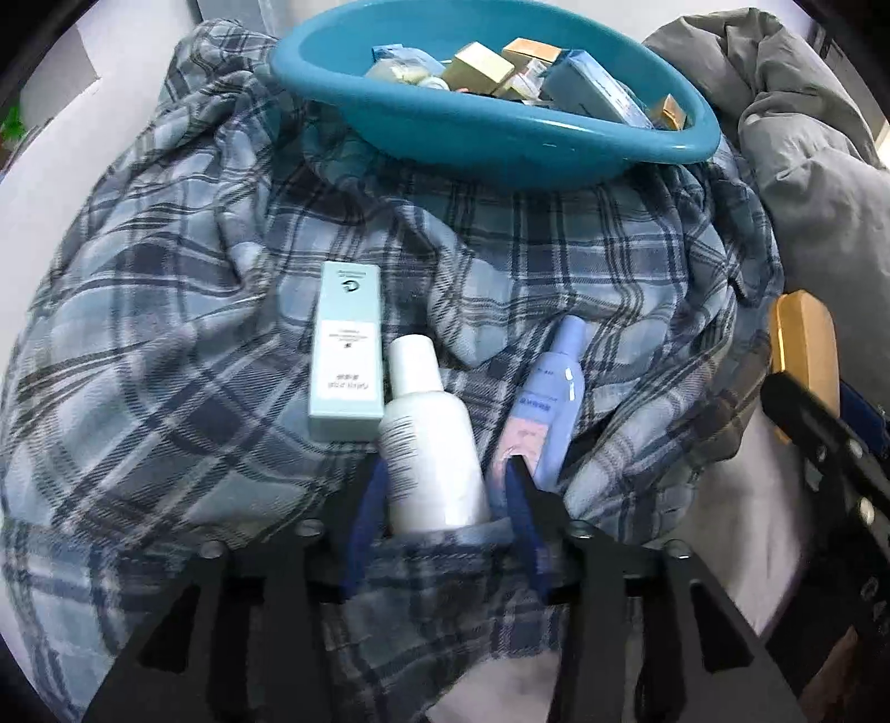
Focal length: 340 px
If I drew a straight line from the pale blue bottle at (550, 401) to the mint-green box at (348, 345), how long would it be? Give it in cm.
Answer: 8.8 centimetres
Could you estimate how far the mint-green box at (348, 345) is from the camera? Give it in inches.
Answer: 5.2 inches
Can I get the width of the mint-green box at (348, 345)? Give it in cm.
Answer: 2.8 centimetres
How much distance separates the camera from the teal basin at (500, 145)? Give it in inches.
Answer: 5.7 inches
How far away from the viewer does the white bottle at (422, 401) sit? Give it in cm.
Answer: 12.7 centimetres
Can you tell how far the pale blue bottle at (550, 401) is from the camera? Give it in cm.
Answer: 14.4 centimetres
